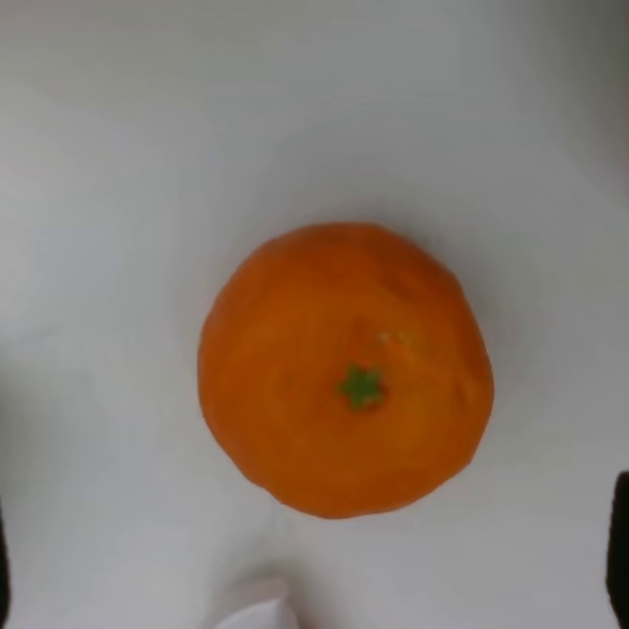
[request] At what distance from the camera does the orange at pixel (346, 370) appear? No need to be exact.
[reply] 18cm.
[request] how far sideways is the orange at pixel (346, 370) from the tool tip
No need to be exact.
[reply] Right: 1cm.
